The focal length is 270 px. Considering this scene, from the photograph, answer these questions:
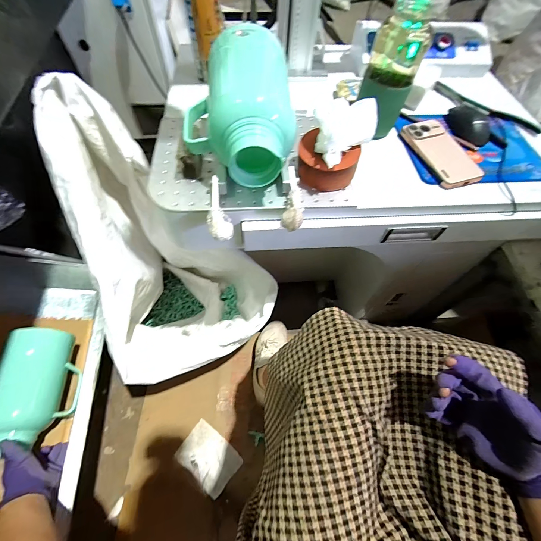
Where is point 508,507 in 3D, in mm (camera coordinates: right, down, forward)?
(282, 281, 325)

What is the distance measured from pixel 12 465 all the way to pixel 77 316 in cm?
40.0

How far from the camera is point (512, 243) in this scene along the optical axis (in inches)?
21.65

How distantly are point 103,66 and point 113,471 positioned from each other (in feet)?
4.406

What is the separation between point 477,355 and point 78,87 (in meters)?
0.974

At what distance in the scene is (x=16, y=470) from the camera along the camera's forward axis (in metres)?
0.446

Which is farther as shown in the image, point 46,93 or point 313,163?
point 46,93

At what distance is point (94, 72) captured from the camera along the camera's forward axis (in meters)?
1.040

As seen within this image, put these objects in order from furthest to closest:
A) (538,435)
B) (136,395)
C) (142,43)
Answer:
(142,43) → (136,395) → (538,435)

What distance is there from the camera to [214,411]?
0.807m

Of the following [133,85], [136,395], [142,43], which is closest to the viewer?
[136,395]

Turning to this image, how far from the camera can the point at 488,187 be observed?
495 millimetres

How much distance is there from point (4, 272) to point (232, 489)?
0.774 meters

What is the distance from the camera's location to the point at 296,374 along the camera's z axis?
1.446 ft

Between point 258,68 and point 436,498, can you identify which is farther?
point 258,68

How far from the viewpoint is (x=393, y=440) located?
39.5cm

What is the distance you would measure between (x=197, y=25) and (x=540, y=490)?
87.5cm

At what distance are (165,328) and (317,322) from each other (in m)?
0.566

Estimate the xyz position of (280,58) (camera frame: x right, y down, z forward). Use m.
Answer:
(0.016, -0.355, 0.459)

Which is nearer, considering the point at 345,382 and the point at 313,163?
the point at 345,382

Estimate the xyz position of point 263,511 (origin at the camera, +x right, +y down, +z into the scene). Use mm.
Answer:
(-9, 330, 374)

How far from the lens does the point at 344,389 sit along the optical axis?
37.6cm

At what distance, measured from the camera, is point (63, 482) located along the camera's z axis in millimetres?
491
